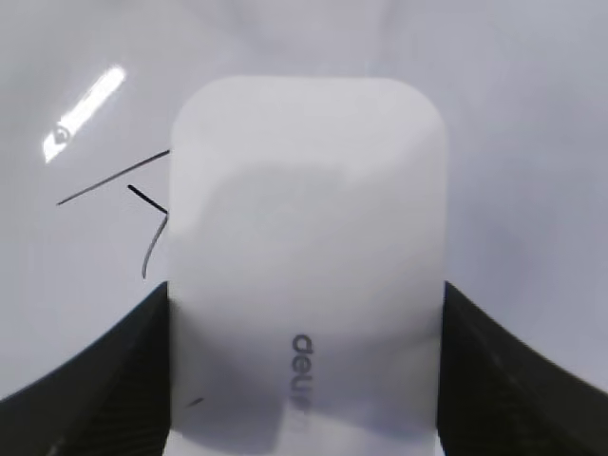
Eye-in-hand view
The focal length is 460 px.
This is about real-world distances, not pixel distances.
point <159, 47> → point <147, 169> length: 0.062 m.
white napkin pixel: No white napkin in view.
measured depth of point <294, 426>: 0.103 m.
